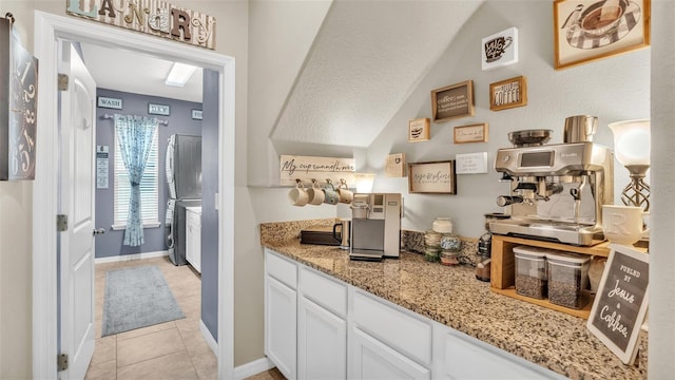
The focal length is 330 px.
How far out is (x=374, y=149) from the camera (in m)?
2.16

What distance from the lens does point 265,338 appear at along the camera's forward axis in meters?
2.16

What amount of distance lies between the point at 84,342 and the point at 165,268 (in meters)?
2.62

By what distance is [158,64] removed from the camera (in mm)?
3656

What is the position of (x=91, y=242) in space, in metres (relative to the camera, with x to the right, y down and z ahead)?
(-1.69, 0.36, 2.25)

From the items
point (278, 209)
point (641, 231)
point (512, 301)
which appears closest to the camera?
point (641, 231)

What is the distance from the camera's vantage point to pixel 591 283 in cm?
105

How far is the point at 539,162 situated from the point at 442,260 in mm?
706

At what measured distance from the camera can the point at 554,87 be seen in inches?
51.7

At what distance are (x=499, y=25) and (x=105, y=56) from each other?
148 inches

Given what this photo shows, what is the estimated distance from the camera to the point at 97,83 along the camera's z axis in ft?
14.4

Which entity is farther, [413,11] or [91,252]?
[91,252]

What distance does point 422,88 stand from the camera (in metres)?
1.80

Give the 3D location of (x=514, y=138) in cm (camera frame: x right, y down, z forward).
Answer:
(64, -19, 119)

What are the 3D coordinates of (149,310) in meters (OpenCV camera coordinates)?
(-1.79, 1.15, 3.12)

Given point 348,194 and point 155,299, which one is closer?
point 348,194

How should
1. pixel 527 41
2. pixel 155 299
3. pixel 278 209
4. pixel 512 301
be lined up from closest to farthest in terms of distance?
pixel 512 301, pixel 527 41, pixel 278 209, pixel 155 299

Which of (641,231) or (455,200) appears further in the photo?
(455,200)

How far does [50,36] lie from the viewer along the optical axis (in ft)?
4.91

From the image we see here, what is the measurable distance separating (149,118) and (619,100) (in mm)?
5494

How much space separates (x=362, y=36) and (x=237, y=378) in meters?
2.11

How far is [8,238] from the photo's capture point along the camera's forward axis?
4.21ft

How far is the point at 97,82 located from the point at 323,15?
14.2ft
